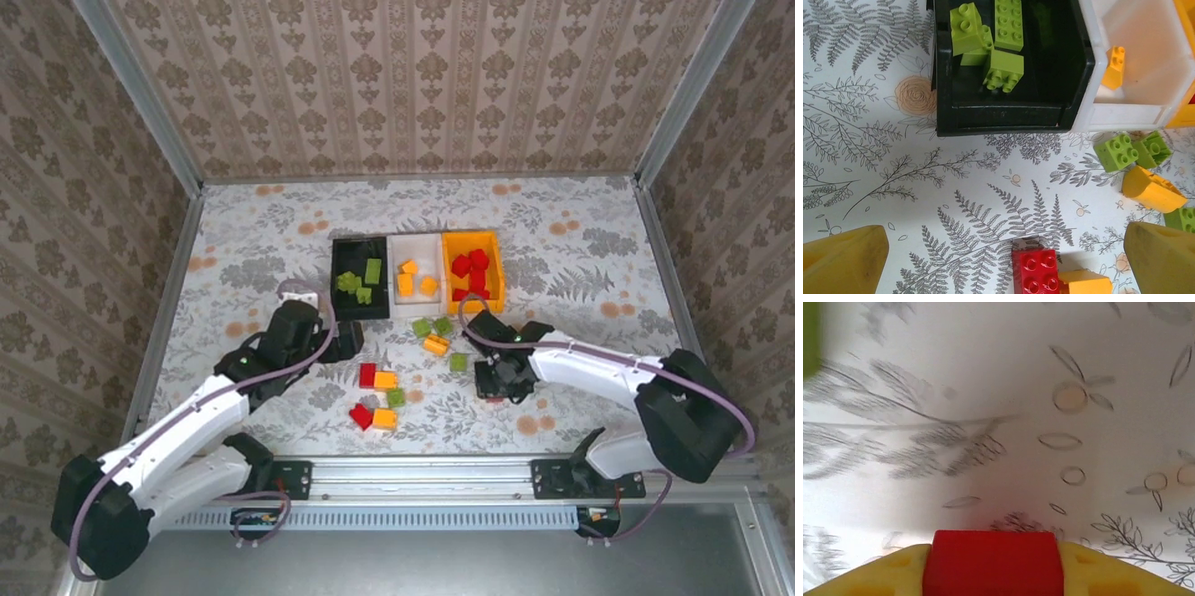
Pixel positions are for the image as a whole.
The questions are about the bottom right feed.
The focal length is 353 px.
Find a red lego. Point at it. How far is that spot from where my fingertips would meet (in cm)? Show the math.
Where the fingertips would meet: at (991, 562), depth ≈ 9.3 cm
Red lego: at (993, 577), depth ≈ 7.3 cm
Ahead = object depth − fingertip depth = 7.3 − 9.3 = -2.0 cm
Right of the fingertips ≈ 0.0 cm
Down from the fingertips ≈ -0.5 cm
Straight-line distance = √(ahead² + right² + down²) = √((-2.0)² + 0.0² + (-0.5)²) = 2.1 cm
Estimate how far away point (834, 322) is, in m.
0.090
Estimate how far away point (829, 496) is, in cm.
10.7
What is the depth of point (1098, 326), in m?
0.085
